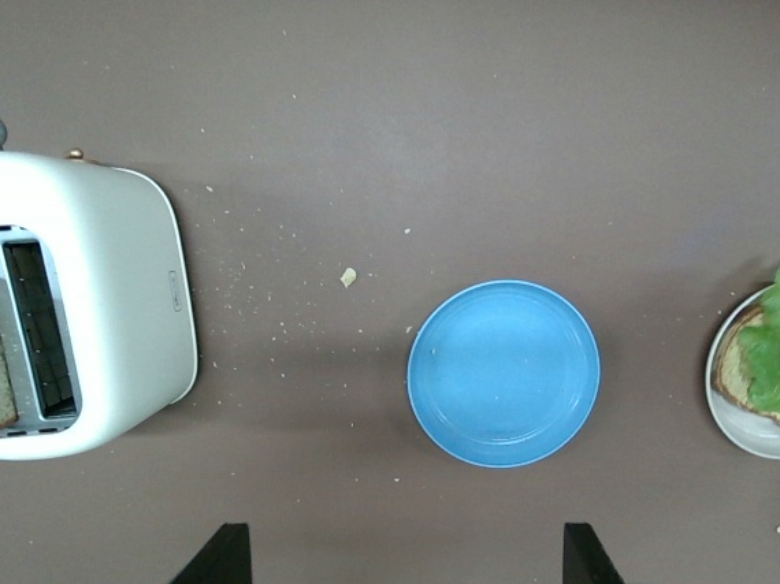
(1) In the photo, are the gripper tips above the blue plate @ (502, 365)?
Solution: No.
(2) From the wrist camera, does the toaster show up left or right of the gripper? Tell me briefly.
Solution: Left, as far as I can tell.
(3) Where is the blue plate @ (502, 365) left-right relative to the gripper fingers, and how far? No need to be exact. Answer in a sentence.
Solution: It's 3 inches right.
